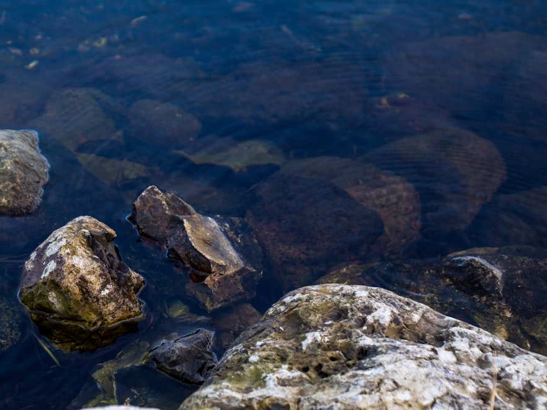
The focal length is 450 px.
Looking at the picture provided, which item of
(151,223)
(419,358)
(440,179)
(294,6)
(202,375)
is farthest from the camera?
(294,6)

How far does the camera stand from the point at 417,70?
8.22 metres

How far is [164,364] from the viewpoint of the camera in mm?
3776

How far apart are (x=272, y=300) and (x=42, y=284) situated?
227cm

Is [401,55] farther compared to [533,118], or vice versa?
[401,55]

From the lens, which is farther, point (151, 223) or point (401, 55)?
point (401, 55)

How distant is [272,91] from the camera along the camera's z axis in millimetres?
7848

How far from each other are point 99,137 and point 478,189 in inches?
218

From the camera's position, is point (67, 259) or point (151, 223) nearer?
point (67, 259)

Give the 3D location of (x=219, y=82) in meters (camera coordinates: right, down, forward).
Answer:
(-0.98, -2.21, 8.17)

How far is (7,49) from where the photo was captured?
30.5 feet

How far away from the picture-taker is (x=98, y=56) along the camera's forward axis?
29.6ft

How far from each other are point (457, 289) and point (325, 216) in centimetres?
173

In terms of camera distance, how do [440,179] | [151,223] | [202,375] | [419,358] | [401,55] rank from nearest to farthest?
[419,358]
[202,375]
[151,223]
[440,179]
[401,55]

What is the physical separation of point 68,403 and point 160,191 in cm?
234

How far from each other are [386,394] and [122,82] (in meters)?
7.59

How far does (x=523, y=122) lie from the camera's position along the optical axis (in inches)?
277

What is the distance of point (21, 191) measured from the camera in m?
5.21

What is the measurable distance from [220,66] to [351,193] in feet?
13.8

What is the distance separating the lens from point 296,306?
10.1 feet

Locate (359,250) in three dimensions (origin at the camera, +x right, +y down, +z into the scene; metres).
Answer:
(1.00, 0.54, 5.33)

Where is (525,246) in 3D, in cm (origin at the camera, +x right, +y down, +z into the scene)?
(289, 48, 523)

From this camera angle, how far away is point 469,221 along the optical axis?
18.3 feet
